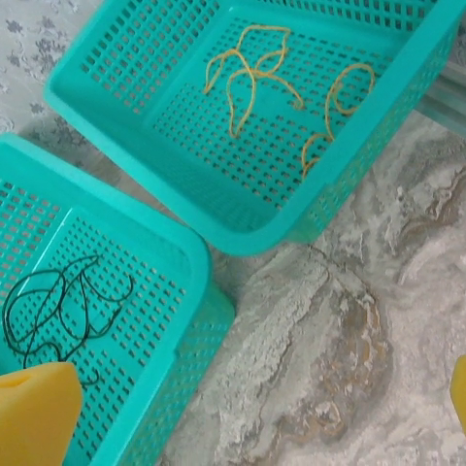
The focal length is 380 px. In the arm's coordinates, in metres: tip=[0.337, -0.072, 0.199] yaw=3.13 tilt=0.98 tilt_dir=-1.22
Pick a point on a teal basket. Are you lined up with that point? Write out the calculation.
Teal basket: pixel (28, 213)
Where the gripper would land if lowered straight down: (398, 397)
Offset right in the picture ~ -0.369 m
Offset up in the picture ~ 0.204 m
Picture right, in the arm's axes = (cos(yaw), sin(yaw)) = (cos(3.13), sin(3.13)) = (-1.000, 0.012)
Picture up, in the arm's axes = (-sin(yaw), cos(yaw)) = (-0.012, -1.000)
Move = offset right * picture right + offset up * picture up = -0.369 * (-1.000, 0.012) + 0.204 * (-0.012, -1.000) = (0.367, -0.208) m
Target = tip + move = (0.337, -0.072) + (0.367, -0.208) = (0.704, -0.280) m
Distance to move = sqrt(0.367**2 + (-0.208)**2) = 0.422 m
Lined up (within 0.02 m)? 0.422 >= 0.02, so no
